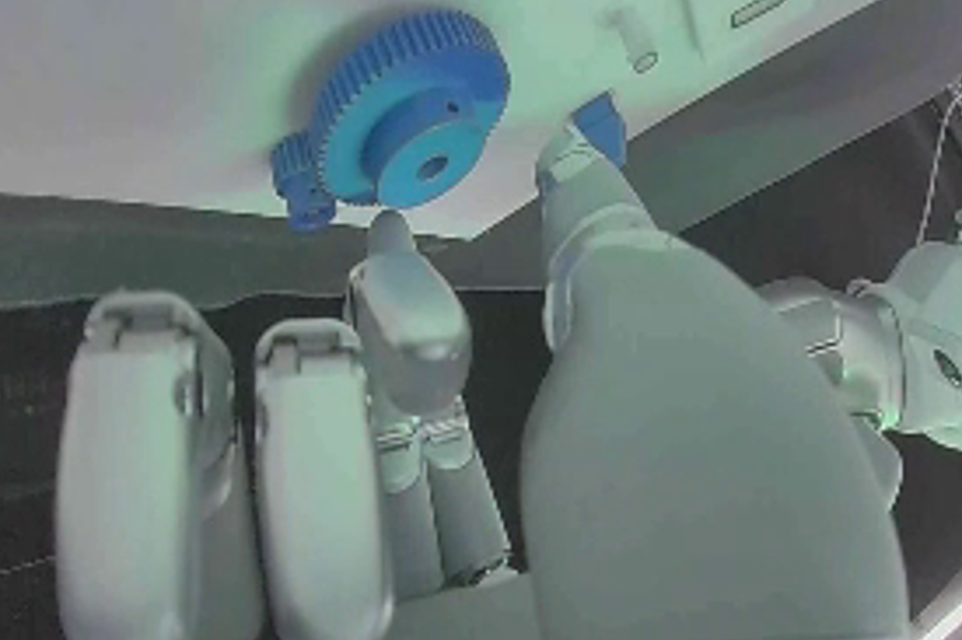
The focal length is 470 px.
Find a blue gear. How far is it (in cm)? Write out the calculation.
Pixel: (418, 117)
Endpoints: (357, 204), (459, 13)
Size in pixels = √((459 − 357)² + (204 − 13)²) = 217 px
Real size ≈ 5.7 cm
Depth = focal length × real size / size in pixels = 470 × 5.7 / 217 = 12.3 cm
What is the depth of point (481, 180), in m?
0.235
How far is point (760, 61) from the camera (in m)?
0.217
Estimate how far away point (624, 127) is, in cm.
20.2
